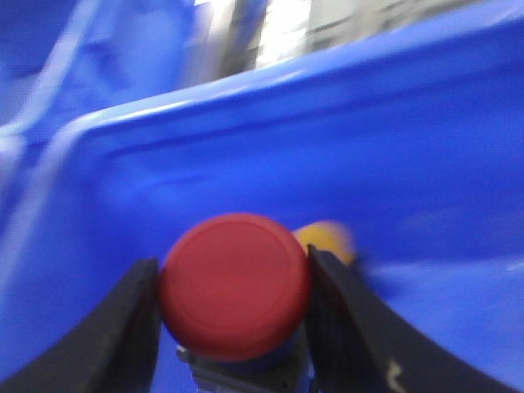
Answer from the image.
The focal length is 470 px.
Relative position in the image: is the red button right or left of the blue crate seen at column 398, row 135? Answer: Left.
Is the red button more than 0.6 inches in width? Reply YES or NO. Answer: YES.
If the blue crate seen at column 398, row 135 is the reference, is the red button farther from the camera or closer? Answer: Closer.
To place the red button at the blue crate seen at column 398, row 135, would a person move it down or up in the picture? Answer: Up.
